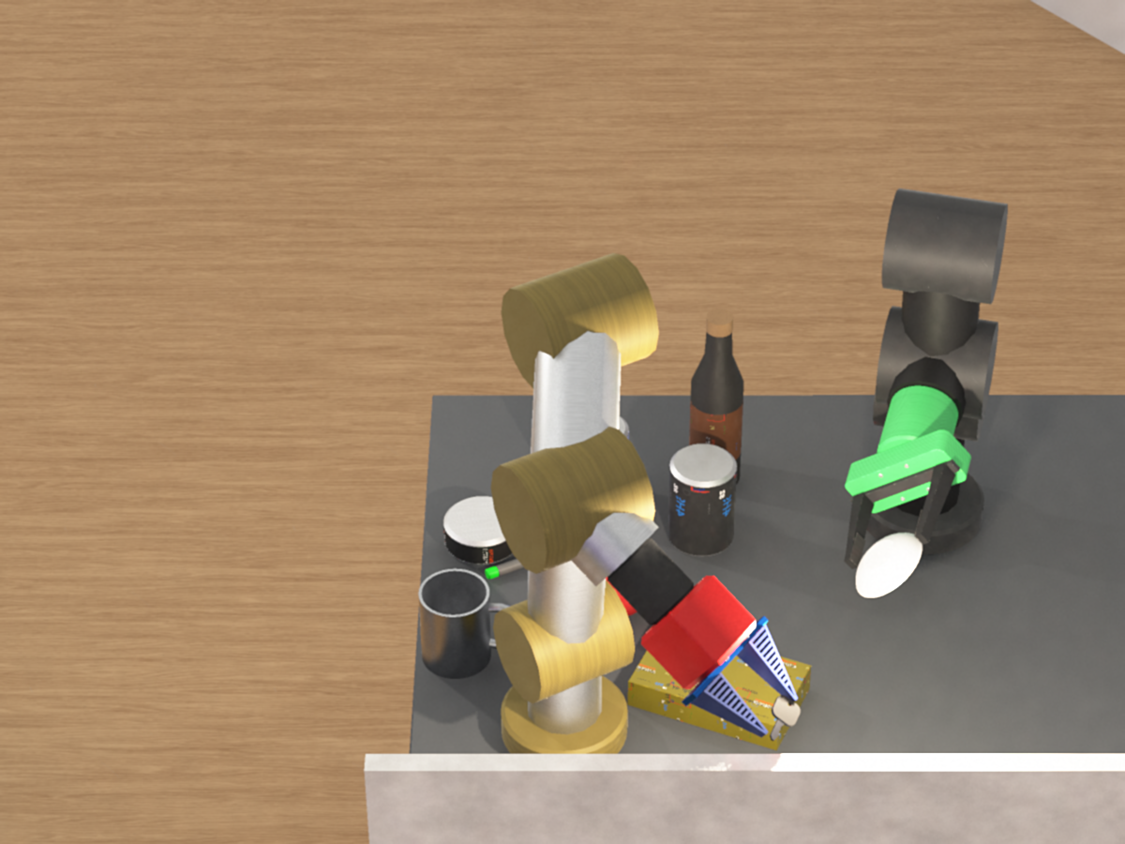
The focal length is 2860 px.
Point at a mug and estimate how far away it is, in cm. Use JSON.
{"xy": [456, 624], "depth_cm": 301.2}
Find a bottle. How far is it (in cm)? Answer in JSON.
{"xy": [717, 390], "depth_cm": 320.8}
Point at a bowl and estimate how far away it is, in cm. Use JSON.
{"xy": [888, 564], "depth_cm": 286.9}
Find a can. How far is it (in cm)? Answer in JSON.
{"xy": [701, 500], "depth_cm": 315.5}
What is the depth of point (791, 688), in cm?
253.1
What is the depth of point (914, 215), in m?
2.961
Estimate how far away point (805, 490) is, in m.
3.300
